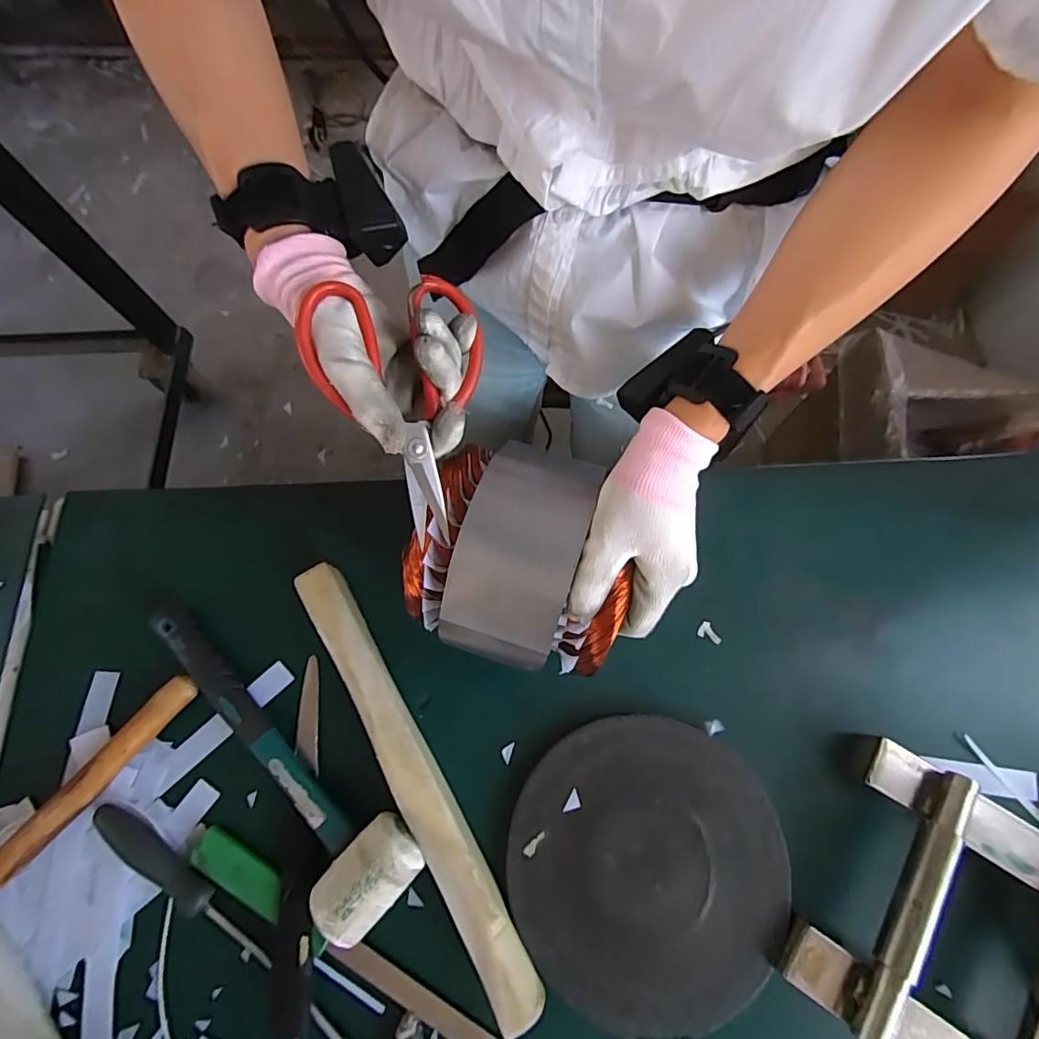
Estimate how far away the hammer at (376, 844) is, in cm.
38.1
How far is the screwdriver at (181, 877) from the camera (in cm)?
36.2
